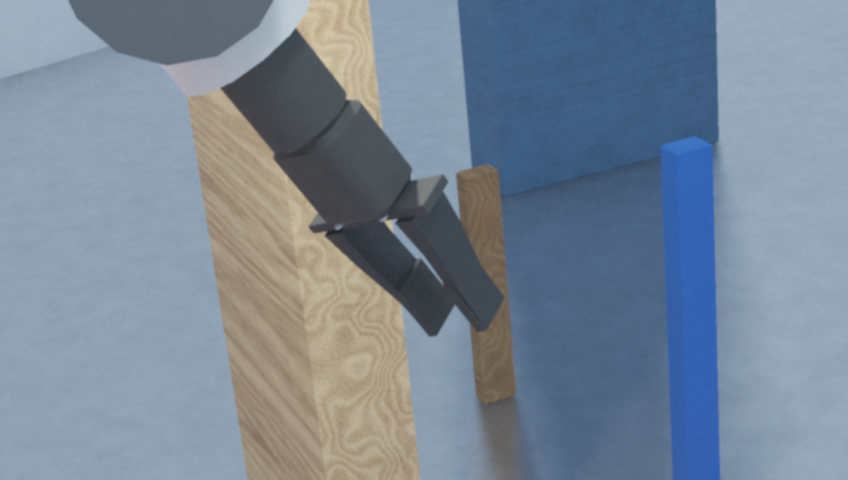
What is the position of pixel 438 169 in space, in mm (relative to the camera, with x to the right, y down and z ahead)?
(34, -167, 3675)

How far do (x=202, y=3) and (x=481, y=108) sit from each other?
2787 mm

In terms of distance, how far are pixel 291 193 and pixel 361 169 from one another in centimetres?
88.0

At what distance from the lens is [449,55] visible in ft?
14.97

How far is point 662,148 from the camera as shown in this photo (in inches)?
79.21

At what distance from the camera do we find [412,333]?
9.435ft

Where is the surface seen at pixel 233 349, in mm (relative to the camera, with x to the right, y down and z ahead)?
(-250, 144, 2044)

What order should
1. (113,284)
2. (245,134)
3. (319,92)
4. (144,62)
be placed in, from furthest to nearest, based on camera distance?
(144,62) → (113,284) → (245,134) → (319,92)

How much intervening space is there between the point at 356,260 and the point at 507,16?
8.339ft

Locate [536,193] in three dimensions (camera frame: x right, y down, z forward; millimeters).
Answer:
(251, -104, 3472)

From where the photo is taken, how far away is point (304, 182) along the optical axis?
0.79m

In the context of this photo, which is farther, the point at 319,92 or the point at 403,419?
the point at 403,419

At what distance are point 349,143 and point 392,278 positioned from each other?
0.10m

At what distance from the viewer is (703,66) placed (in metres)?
3.58

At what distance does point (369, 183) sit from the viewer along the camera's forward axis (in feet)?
2.55

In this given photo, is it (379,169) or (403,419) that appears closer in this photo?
(379,169)

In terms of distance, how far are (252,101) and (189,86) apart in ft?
0.10

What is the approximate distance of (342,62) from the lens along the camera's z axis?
1.62 metres

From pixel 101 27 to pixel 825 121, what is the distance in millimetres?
3248

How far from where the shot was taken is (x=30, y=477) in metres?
2.52

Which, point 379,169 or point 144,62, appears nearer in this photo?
point 379,169

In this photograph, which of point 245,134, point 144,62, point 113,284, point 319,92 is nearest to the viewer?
point 319,92

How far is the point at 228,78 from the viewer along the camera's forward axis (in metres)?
0.73
